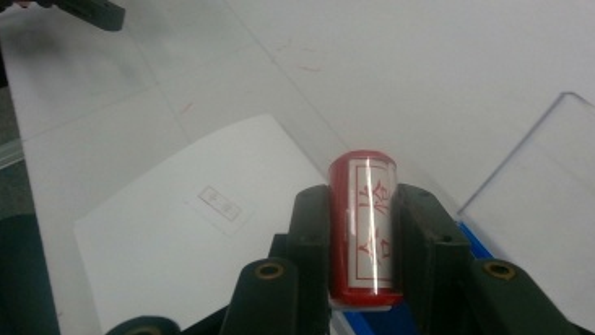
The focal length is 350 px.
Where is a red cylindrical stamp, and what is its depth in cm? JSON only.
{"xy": [363, 169], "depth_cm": 9.6}
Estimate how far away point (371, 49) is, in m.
0.299
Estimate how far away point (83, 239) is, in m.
0.216
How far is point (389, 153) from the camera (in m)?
0.242
